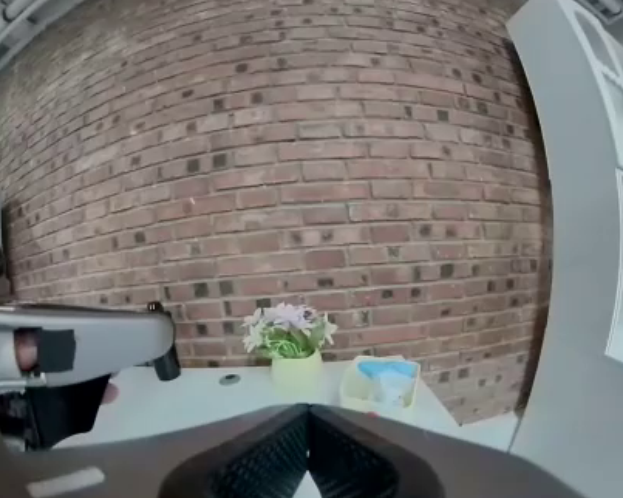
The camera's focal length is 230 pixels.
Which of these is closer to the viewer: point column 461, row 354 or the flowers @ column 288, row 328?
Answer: Looks like the flowers @ column 288, row 328.
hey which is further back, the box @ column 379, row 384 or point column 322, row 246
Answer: Point column 322, row 246 sits farther back.
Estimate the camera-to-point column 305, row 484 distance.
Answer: Close to 21.9cm.
